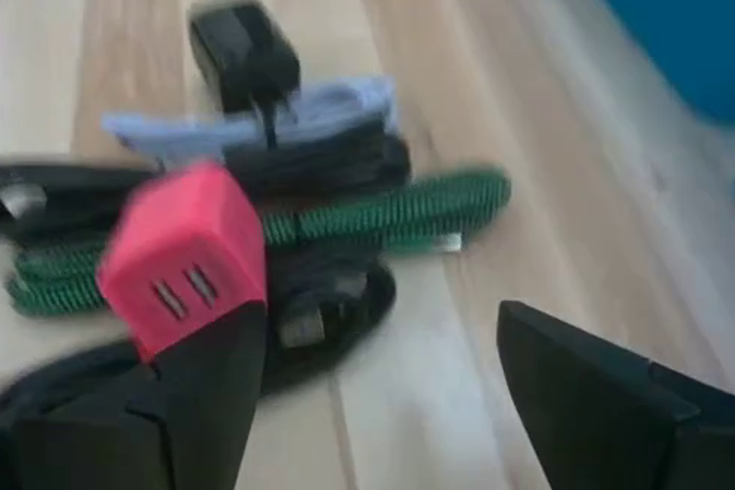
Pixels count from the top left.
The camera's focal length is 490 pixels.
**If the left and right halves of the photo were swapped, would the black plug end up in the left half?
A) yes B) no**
B

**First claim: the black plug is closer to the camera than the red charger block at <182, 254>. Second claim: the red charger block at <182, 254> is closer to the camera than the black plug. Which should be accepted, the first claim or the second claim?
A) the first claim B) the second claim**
B

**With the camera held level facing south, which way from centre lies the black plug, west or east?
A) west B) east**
B

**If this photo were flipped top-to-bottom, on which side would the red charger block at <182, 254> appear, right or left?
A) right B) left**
B

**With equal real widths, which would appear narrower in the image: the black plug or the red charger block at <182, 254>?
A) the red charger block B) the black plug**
B

